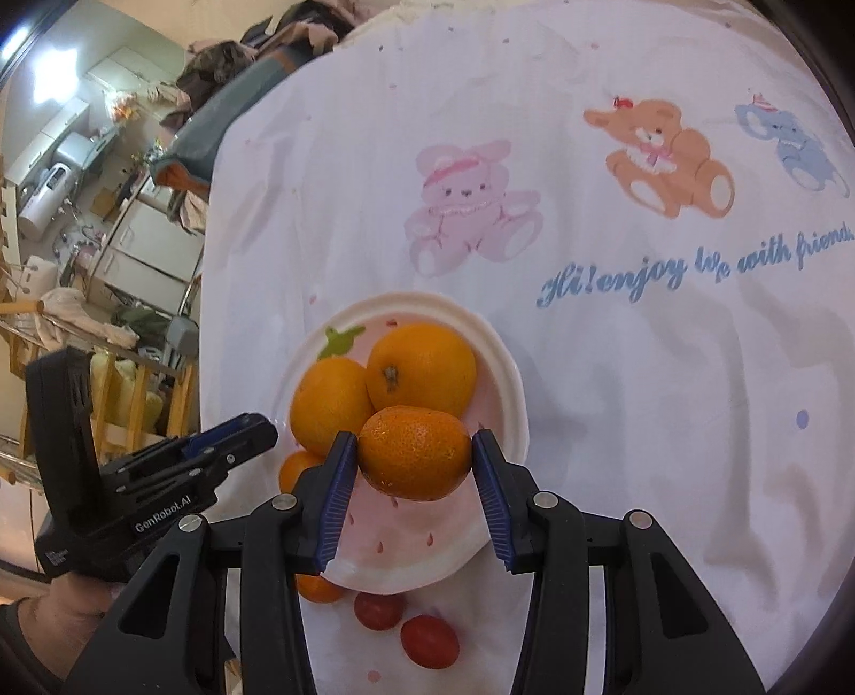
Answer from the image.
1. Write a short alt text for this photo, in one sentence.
A black gripper holds an orange fruit above a plate on a white cloth printed with cartoon animals.
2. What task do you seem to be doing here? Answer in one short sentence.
I seem to be moving orange citrus fruit to or from a plate with a gripper.
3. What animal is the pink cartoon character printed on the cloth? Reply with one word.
Bear
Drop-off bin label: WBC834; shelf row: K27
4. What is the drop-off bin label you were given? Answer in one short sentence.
The drop-off bin label is WBC834.
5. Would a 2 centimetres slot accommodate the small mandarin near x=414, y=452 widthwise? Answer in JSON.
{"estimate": false}
